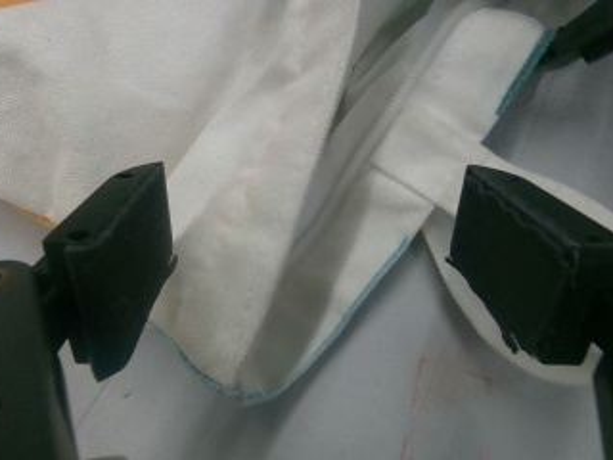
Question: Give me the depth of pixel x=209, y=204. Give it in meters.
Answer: around 0.115m

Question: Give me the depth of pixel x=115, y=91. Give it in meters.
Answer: around 0.123m

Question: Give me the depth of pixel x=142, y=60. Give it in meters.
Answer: around 0.127m

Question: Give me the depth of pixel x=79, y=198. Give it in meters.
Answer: around 0.120m

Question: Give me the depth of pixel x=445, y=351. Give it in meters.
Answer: around 0.141m

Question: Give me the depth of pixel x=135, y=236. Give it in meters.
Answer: around 0.083m

